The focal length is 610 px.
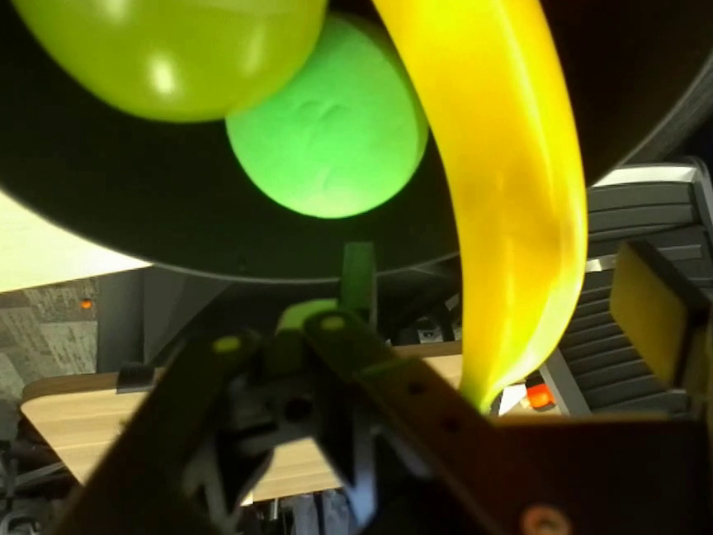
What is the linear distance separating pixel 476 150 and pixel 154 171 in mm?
110

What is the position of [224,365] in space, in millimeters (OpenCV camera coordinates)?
(-23, 17, 108)

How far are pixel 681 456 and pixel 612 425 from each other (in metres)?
0.011

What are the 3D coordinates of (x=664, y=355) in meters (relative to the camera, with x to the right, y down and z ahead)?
(0.071, 0.020, 0.135)

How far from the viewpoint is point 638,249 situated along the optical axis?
15.3 cm

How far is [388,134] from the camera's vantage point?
0.528 feet

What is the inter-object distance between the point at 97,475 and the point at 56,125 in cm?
11.9

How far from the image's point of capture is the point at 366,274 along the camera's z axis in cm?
14.6

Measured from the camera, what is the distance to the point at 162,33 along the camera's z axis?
0.388ft

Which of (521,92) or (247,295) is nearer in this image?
(521,92)

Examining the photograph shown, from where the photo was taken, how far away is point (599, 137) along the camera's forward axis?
0.158 meters

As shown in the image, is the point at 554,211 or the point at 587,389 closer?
the point at 554,211

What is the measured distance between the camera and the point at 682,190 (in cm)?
115.6

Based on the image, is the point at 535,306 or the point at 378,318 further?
the point at 378,318

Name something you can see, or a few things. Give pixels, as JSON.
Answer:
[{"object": "banana", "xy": [512, 175]}]

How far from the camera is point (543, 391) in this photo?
1.183 m

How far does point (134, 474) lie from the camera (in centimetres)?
8.5

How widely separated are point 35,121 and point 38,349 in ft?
7.869
